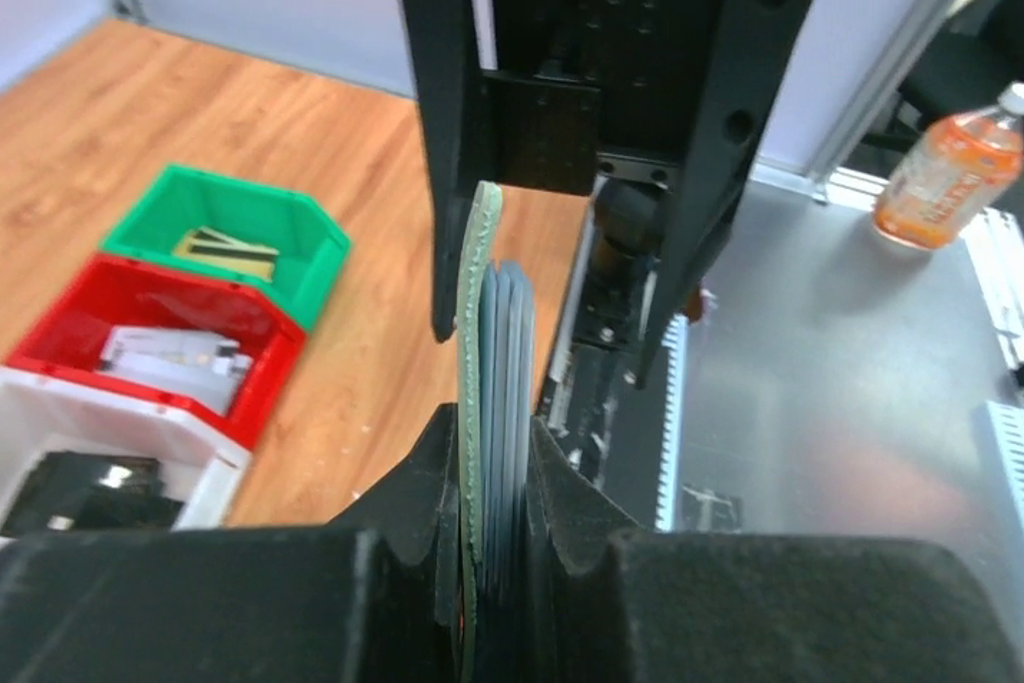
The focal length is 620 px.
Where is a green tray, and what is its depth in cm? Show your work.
Pixel: (192, 199)
Endpoints: (142, 198), (337, 275)
Apparent size = √((337 − 142)² + (275 − 198)²) = 210 px
Actual size ≈ 18.7 cm
Distance = focal length × actual size / apparent size = 620 × 18.7 / 210 = 55.2 cm
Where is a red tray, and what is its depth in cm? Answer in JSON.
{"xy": [125, 292], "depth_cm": 53.4}
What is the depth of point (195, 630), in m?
0.031
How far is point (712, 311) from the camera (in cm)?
68.2
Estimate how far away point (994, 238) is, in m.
0.836
